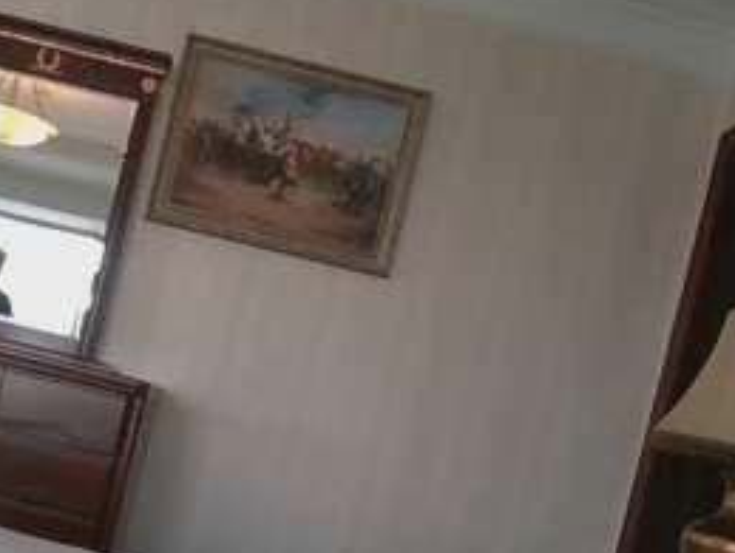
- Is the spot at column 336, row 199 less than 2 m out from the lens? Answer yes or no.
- No
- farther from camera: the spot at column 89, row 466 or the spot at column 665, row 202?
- The spot at column 665, row 202
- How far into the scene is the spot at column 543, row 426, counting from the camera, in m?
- 3.60 m
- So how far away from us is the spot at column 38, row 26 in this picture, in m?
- 3.48 m
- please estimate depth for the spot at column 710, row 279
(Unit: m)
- 3.60 m
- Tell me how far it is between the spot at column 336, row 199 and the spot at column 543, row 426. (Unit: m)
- 0.98 m
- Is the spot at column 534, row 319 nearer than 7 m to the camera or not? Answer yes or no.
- Yes
